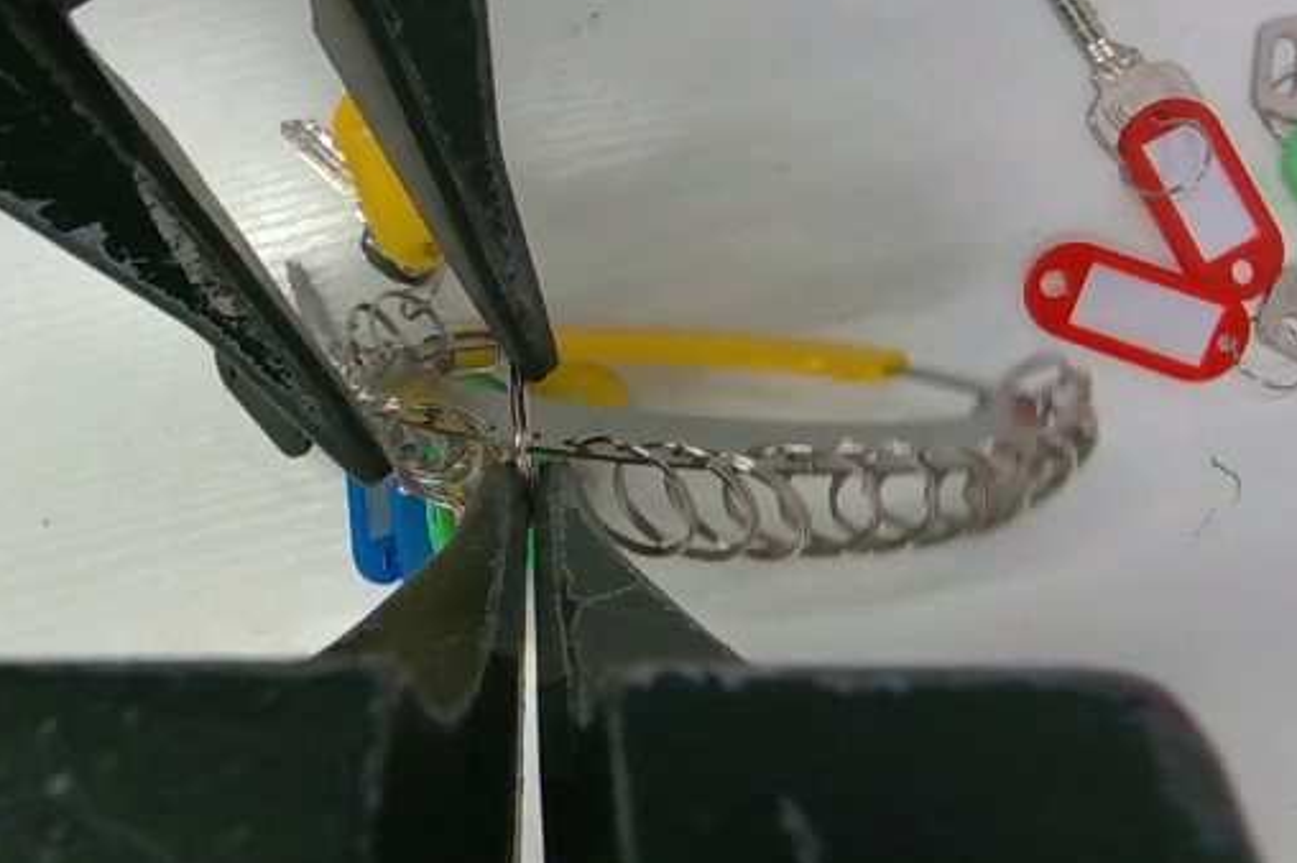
**Relative to the red-tagged key @ [1099, 300], is steering to the right a move away from or toward it?**
Toward.

**Which way, left or right, should you tell someone standing behind the camera and facing the same way to turn so the red-tagged key @ [1099, 300] is straight ahead?**
Right.

